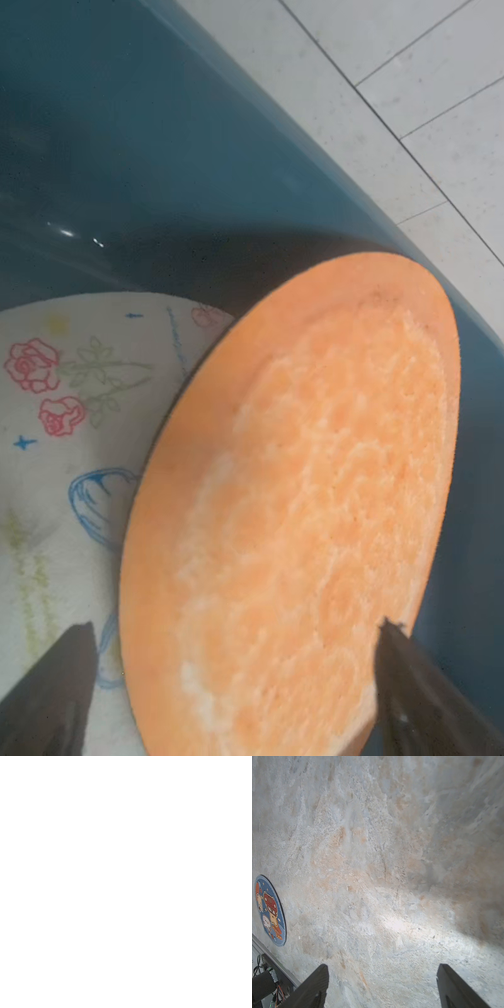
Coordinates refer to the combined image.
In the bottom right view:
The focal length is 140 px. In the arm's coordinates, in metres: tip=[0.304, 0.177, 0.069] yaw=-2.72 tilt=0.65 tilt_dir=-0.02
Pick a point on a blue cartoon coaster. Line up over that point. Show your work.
Blue cartoon coaster: pixel (270, 911)
Where the gripper would land: (416, 932)
Offset right in the picture ≈ -0.396 m
Offset up in the picture ≈ -0.064 m (measured parallel to the ground, though from here the point appears above the landing spot)
Picture right, in the arm's axes = (cos(yaw), sin(yaw)) = (cos(-2.72), sin(-2.72)) = (-0.912, -0.409)
Picture up, in the arm's axes = (-sin(yaw), cos(yaw)) = (0.409, -0.912)
Move = offset right * picture right + offset up * picture up = -0.396 * (-0.912, -0.409) + (-0.064) * (0.409, -0.912) = (0.335, 0.220) m
Target = tip + move = (0.304, 0.177) + (0.335, 0.220) = (0.639, 0.397) m
Length of the move = sqrt(0.335^2 + 0.220^2) = 0.401 m
Lined up already (within 0.02 m)? 0.401 >= 0.02, so no
